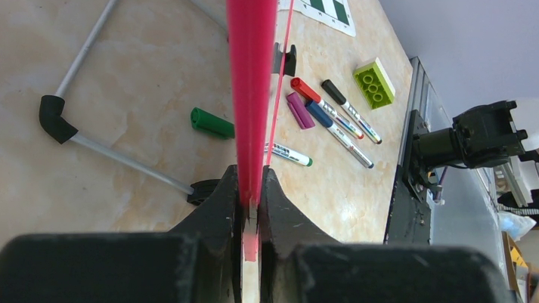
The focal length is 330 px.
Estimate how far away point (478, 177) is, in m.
0.94
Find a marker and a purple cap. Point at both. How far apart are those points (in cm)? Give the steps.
Marker: pixel (298, 85), depth ≈ 34.6 cm
Purple cap: pixel (296, 106), depth ≈ 33.8 cm
Offset in the image plane ≈ 2.3 cm
Depth offset = 34.6 - 33.8 = 0.8 cm
Distance = √(offset in the image plane² + depth offset²) = √(2.3² + 0.8²) = 2.4 cm
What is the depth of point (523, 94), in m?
0.73
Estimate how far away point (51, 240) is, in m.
0.04
